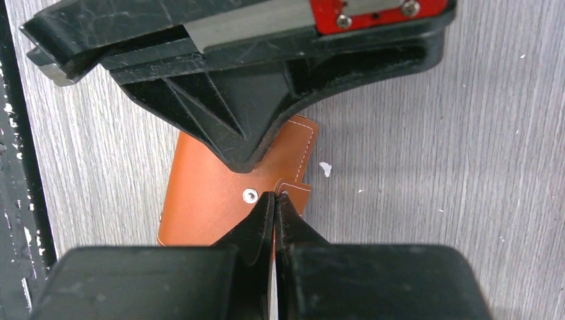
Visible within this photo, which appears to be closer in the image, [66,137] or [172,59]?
[172,59]

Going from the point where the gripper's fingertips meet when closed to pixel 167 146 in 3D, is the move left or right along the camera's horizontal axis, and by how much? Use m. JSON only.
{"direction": "left", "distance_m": 0.068}

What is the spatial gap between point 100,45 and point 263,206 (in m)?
0.08

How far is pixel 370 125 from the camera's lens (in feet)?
0.58

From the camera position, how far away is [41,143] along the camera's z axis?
0.19 m

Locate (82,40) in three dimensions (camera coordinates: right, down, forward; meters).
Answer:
(-0.048, -0.030, 0.070)

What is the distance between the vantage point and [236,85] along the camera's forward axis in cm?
10.2

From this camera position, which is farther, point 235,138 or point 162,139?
point 162,139

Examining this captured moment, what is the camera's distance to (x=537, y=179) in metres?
0.18

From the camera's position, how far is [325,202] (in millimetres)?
190

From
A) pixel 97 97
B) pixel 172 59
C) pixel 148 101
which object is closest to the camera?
pixel 172 59

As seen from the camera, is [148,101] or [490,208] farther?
[490,208]

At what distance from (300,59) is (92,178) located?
0.579 ft

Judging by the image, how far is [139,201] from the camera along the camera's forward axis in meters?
0.19

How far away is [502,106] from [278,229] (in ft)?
0.55

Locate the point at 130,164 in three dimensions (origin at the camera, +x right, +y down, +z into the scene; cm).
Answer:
(-9.7, 0.0, 18.8)

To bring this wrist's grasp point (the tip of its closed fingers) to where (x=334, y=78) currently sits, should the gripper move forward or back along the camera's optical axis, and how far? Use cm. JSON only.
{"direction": "back", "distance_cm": 7.7}

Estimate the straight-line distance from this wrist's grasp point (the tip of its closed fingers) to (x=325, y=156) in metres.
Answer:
0.05

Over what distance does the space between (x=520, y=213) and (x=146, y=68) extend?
23.2cm

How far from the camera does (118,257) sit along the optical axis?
0.107 feet

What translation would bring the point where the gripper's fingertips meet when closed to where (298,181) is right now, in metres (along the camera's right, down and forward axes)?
(0.014, -0.008, 0.016)

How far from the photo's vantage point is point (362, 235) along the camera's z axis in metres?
0.20

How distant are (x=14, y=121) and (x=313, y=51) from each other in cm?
21.8

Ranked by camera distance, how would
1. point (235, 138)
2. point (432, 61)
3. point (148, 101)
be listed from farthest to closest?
point (235, 138), point (148, 101), point (432, 61)

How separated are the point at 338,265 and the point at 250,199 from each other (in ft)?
0.45

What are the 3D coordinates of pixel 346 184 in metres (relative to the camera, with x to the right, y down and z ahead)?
(0.043, 0.013, 0.187)

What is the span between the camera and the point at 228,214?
0.17m
